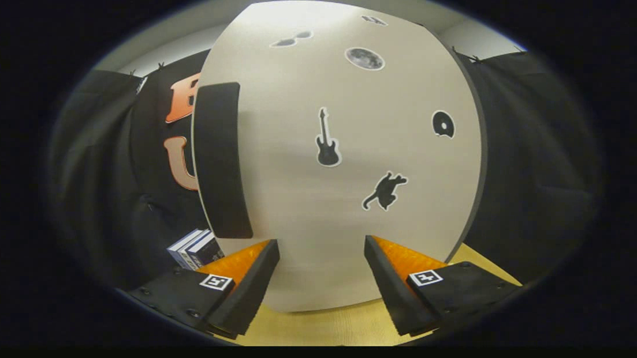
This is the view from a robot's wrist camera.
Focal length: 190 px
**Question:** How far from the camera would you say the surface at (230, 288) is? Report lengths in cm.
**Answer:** 7.0 centimeters.

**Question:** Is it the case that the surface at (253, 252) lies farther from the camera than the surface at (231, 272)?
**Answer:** Yes.

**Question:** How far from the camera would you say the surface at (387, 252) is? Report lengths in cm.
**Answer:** 11.9 centimeters.

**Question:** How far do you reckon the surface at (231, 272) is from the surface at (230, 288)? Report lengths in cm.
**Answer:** 2.2 centimeters.

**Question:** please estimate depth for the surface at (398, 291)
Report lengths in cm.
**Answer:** 7.1 centimeters.

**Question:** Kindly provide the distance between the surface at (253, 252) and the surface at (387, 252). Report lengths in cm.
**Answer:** 9.8 centimeters.

